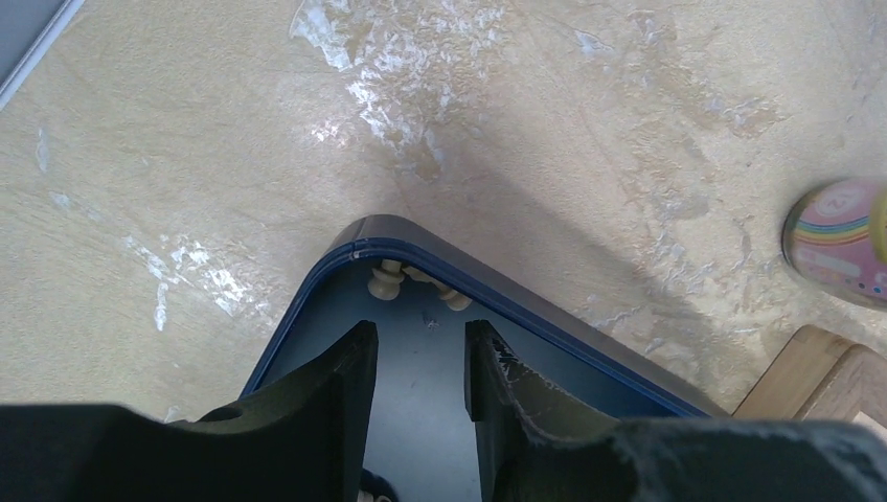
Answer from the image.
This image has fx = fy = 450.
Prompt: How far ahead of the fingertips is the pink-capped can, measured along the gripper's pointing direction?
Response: ~3.8 centimetres

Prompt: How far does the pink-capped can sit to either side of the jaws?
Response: right by 15.0 centimetres

